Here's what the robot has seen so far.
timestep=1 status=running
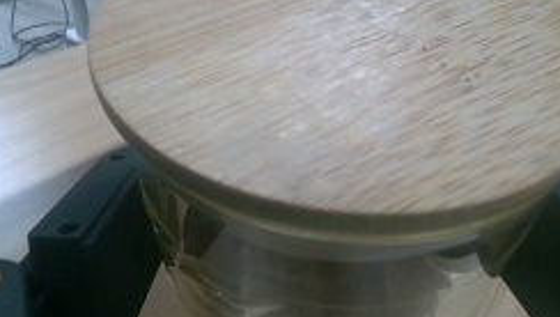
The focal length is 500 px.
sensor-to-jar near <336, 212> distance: 4.9 centimetres
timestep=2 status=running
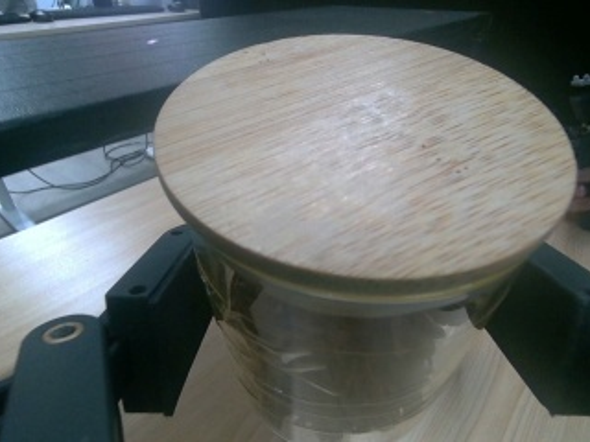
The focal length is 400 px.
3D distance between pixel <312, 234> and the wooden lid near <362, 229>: 0.7 centimetres
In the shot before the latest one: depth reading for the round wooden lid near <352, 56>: 6.4 centimetres
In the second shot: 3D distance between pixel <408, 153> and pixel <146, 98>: 11.8 centimetres
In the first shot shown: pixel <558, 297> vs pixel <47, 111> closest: Pixel <558, 297>
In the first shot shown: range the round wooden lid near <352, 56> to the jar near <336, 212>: 2.4 centimetres
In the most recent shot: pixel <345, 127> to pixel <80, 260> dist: 42.5 centimetres
